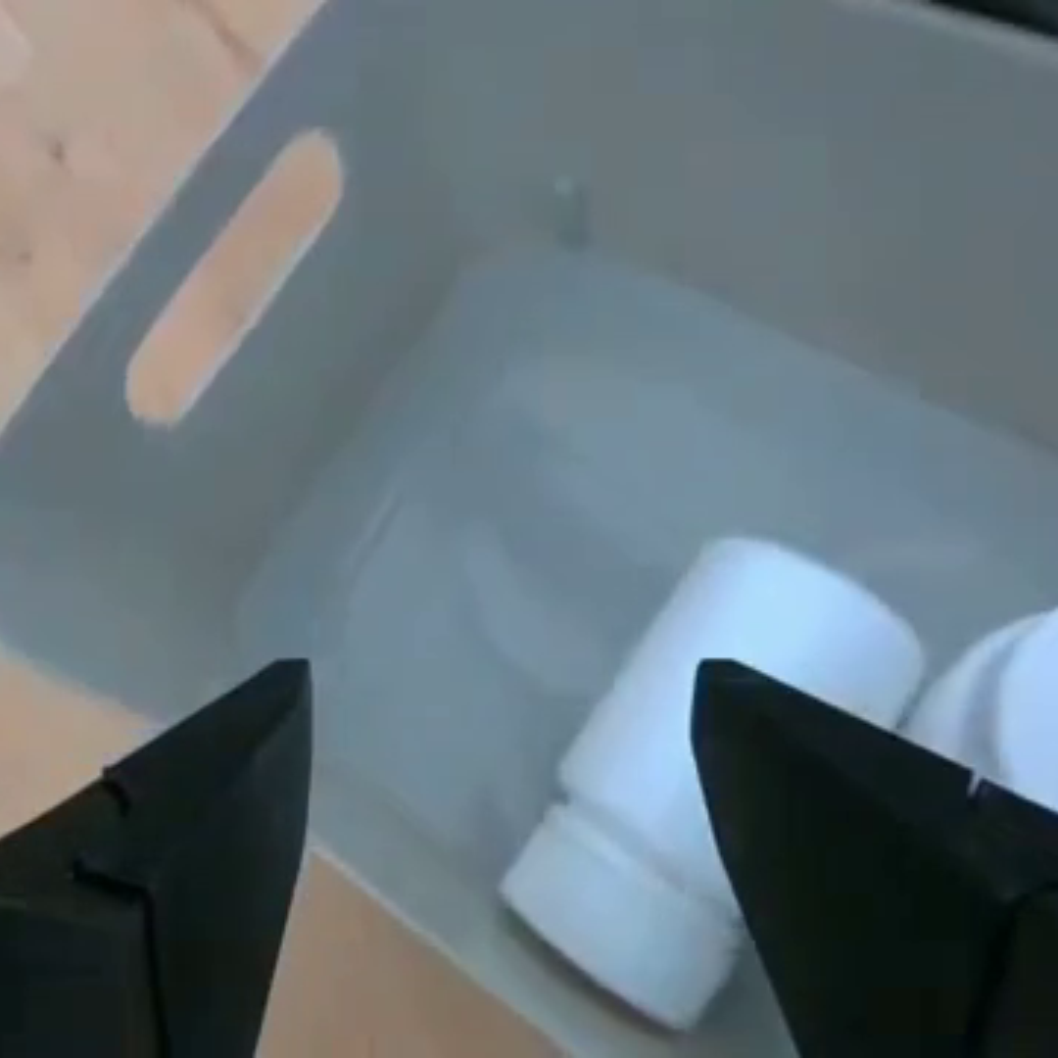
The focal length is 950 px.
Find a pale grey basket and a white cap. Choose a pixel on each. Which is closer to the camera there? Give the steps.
Pale grey basket: pixel (659, 307), depth ≈ 20.8 cm
White cap: pixel (653, 938), depth ≈ 15.6 cm
Depths: 15.6 < 20.8
Closer: white cap
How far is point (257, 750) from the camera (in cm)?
8.1
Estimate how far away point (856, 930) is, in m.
0.074
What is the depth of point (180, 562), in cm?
19.0
